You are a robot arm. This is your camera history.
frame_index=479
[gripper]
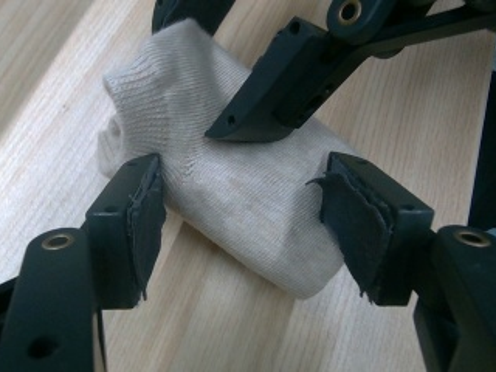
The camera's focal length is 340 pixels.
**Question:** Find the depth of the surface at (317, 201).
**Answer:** The surface at (317, 201) lies at roughly 0.099 m from the camera.

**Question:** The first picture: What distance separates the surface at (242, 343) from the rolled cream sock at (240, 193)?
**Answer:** The distance separating the surface at (242, 343) and the rolled cream sock at (240, 193) is roughly 0.050 m.

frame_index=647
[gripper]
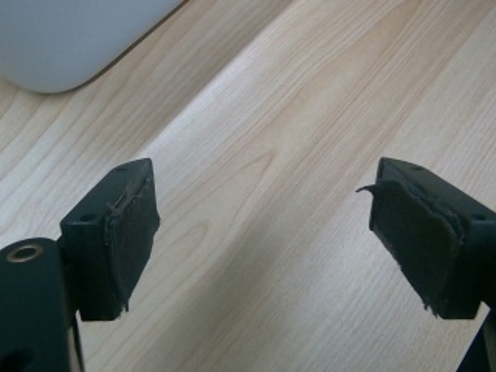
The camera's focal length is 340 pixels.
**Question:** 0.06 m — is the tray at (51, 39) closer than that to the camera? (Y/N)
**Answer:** N

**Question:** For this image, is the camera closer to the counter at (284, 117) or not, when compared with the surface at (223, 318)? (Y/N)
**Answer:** N

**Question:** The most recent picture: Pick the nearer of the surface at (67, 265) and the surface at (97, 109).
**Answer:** In the comparison between the surface at (67, 265) and the surface at (97, 109), the closer to the camera is the surface at (67, 265).

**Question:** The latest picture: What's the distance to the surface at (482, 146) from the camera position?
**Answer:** The estimated depth of the surface at (482, 146) from the camera is 0.182 m.

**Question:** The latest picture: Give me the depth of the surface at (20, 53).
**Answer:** In camera coordinates, the surface at (20, 53) has a depth of 0.135 m.

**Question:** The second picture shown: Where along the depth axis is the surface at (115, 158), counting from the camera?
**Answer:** Relative to the camera, the surface at (115, 158) sits at a depth of 0.162 m.

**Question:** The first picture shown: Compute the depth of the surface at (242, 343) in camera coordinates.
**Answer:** The estimated depth of the surface at (242, 343) from the camera is 0.109 m.

